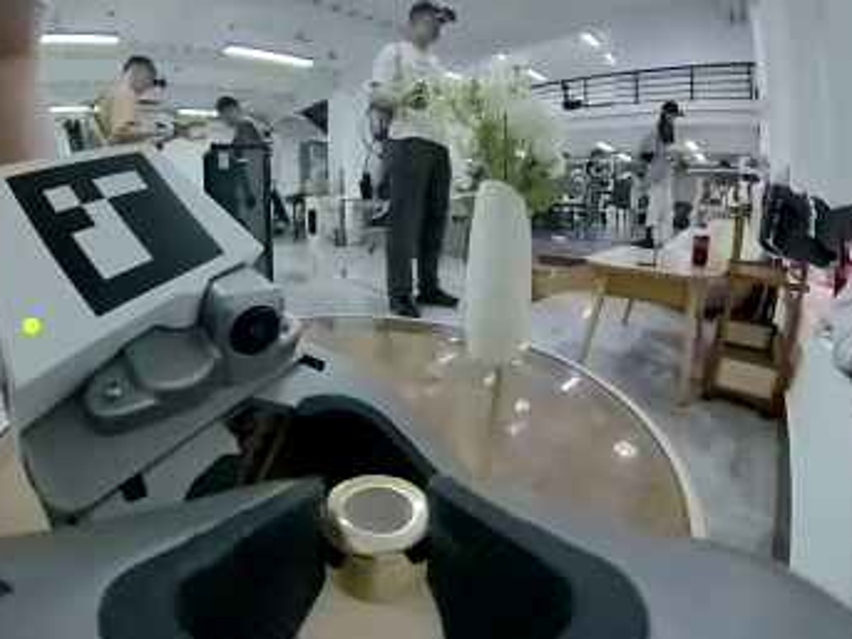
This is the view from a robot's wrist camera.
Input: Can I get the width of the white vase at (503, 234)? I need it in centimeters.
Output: 7.2 cm
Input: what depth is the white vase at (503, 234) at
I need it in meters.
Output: 0.403 m
